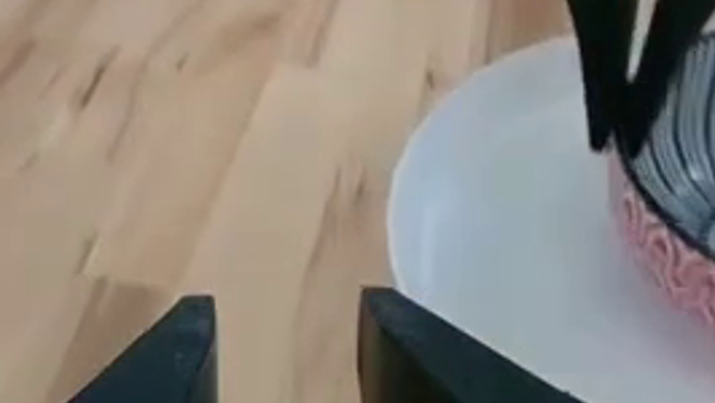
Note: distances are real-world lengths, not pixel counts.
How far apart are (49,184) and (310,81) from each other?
130mm

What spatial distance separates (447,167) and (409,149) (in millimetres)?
18

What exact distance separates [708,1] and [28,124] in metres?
0.270

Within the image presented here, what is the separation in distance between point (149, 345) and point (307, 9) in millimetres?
385

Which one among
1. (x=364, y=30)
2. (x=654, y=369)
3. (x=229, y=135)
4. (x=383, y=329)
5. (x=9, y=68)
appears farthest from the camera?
(x=364, y=30)

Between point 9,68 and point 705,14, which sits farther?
point 9,68

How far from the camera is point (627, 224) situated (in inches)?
11.82

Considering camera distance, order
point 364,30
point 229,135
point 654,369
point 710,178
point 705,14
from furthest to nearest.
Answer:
point 364,30 → point 229,135 → point 710,178 → point 654,369 → point 705,14

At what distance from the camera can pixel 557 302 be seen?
0.310m

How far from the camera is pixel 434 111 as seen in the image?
36.9cm

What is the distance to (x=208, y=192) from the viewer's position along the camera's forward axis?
13.65 inches

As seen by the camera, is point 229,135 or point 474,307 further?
point 229,135

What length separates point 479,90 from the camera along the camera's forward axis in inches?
14.99

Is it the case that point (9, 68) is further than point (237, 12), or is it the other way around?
point (237, 12)

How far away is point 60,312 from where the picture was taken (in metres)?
0.297

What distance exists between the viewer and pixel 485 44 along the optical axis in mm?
435

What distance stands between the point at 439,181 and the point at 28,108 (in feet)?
0.617

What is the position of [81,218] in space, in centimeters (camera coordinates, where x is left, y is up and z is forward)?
(10.9, -0.7, 33.2)

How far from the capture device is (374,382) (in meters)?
0.098

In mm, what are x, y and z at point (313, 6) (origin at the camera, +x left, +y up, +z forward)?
(25, 102, 457)

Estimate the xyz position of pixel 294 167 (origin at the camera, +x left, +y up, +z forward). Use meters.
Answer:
(0.027, 0.014, 0.360)

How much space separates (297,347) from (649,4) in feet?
0.911

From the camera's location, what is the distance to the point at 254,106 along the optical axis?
39.1cm
